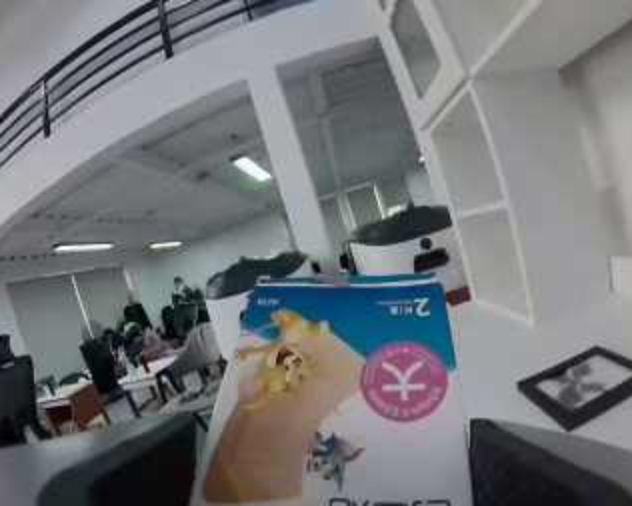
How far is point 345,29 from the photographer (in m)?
1.845

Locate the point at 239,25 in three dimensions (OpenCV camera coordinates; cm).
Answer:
(-64.5, -188.9, 217.1)

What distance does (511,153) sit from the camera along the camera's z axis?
0.498 m

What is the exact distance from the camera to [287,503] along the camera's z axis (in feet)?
0.218

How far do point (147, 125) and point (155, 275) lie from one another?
3.932 meters

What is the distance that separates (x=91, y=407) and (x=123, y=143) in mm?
2742

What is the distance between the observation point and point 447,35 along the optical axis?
497 millimetres

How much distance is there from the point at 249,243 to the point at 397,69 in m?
3.988

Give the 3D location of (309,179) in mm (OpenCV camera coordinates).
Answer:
(-48, -494, 1994)

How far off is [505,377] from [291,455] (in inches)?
18.24

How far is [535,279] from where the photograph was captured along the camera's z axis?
1.649 ft

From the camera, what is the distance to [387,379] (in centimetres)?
8.9

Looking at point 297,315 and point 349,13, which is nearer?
point 297,315

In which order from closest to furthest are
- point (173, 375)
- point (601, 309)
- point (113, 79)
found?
point (601, 309) → point (173, 375) → point (113, 79)

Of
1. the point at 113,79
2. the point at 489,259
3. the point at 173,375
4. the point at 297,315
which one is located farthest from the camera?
the point at 113,79

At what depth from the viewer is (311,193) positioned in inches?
78.69

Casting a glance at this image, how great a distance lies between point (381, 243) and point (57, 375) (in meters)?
6.087

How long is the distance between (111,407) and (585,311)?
5.938m

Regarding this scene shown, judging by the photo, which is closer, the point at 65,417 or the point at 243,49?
the point at 243,49

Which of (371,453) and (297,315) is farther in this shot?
(297,315)

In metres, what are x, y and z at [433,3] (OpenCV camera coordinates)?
(0.228, -0.510, 0.494)

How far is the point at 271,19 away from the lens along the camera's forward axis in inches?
74.25

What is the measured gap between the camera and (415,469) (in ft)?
0.224
